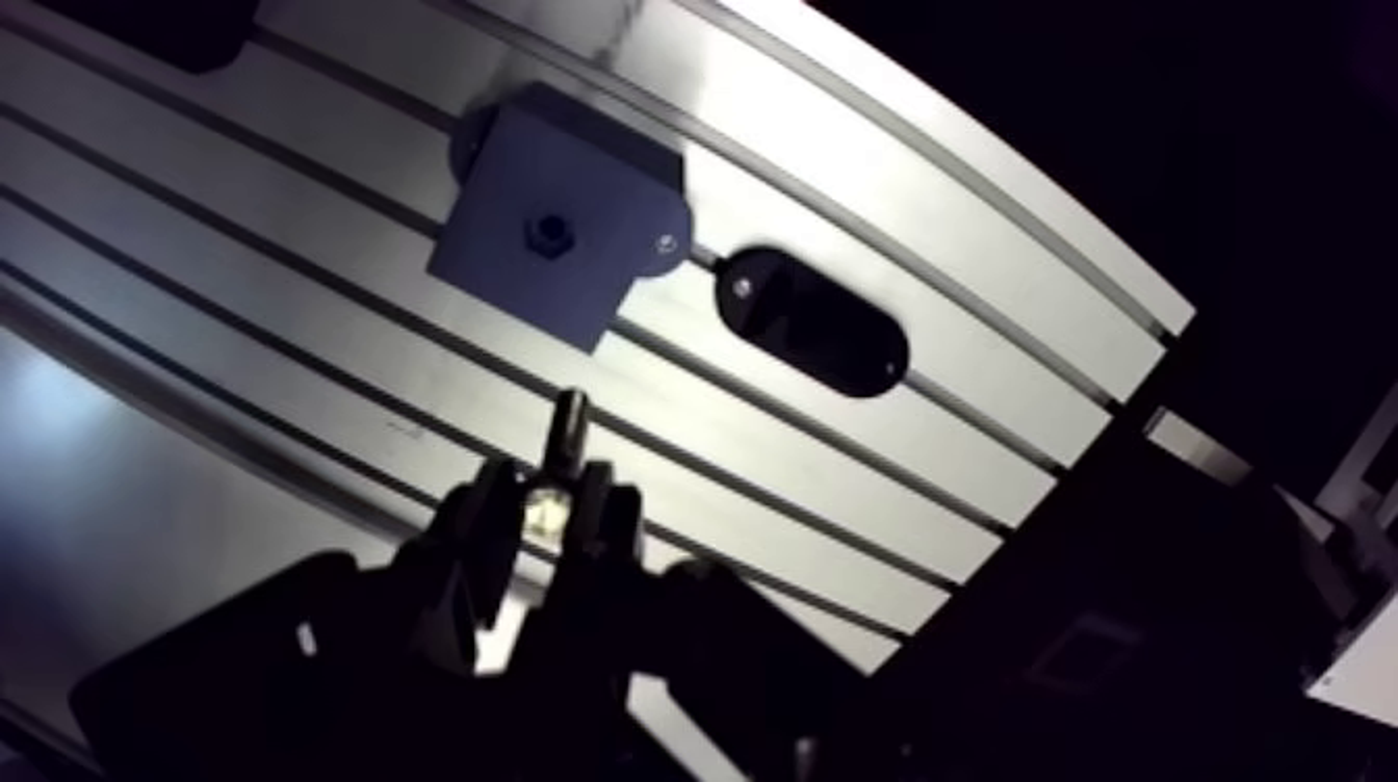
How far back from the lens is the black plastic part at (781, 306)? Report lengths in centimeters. 36.4 centimeters
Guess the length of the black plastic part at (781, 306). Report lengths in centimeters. 10.3 centimeters
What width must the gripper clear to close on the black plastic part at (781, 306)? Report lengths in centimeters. 4.3 centimeters
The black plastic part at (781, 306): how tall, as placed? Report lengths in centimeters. 1.8 centimeters
